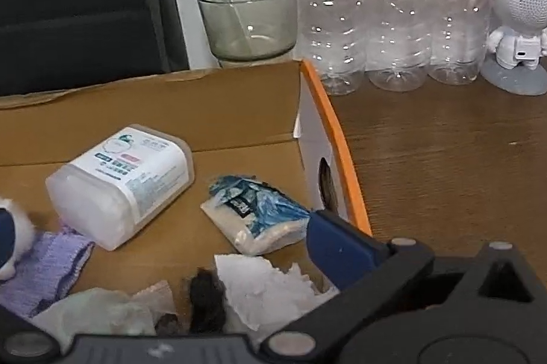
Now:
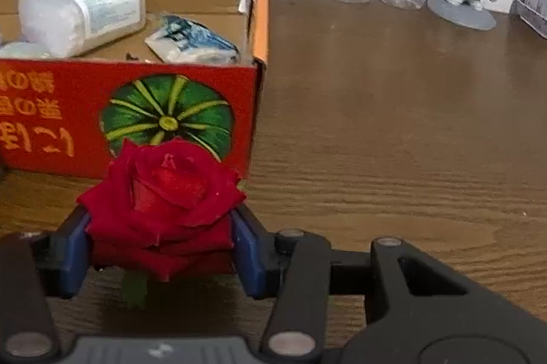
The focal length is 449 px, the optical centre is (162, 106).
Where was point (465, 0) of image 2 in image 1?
[519, 62]
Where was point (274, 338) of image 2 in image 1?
on the gripper
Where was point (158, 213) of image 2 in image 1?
out of view
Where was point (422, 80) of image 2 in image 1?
[503, 199]
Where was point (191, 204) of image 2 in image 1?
out of view
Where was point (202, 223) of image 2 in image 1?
out of view
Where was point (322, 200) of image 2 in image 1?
out of view
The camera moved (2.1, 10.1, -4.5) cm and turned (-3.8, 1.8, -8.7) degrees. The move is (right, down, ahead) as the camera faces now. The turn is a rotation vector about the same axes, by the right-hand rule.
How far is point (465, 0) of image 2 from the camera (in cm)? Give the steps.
In image 1: (519, 62)
Lens distortion: too large to triangulate
Depth ~ 39.4 cm
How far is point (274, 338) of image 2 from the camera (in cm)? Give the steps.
In image 1: it moves with the camera, so can't triangulate
Depth ~ 5.8 cm
